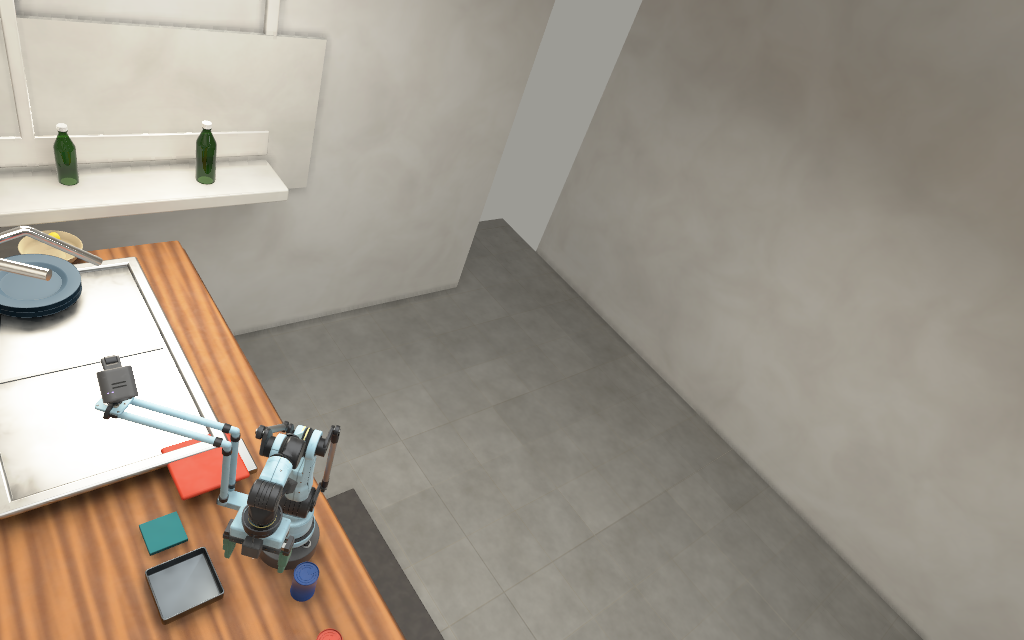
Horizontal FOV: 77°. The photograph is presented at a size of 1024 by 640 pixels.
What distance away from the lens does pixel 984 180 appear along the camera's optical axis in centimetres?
279.5

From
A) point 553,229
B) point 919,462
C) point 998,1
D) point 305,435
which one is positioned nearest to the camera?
point 305,435

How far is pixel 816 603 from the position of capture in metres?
3.354

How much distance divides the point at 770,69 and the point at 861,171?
723 millimetres

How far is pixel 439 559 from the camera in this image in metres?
2.864

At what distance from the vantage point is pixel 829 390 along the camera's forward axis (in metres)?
3.503

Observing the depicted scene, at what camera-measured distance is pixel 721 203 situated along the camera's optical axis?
375.3 centimetres

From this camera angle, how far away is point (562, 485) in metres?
3.396

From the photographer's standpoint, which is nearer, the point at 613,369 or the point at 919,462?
the point at 919,462

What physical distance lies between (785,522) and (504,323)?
2059mm

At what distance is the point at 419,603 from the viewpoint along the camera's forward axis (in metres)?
2.678

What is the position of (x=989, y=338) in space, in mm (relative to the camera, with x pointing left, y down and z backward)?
(-2151, 83, -2901)

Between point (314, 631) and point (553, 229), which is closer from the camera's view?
point (314, 631)

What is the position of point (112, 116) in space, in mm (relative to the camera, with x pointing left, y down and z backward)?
(1439, -733, -2320)

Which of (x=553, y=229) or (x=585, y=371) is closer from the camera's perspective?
(x=585, y=371)

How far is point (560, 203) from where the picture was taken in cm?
472.2

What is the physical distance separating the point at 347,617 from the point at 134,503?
637 mm

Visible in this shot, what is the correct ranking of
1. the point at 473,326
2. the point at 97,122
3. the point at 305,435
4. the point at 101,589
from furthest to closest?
the point at 473,326
the point at 97,122
the point at 101,589
the point at 305,435

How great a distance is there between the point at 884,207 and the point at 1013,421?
112.0cm

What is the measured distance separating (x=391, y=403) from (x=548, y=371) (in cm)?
106.2

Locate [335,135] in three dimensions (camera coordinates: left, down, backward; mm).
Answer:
(815, -851, -2973)

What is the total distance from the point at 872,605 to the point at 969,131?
8.030ft

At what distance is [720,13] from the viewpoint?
3.521m
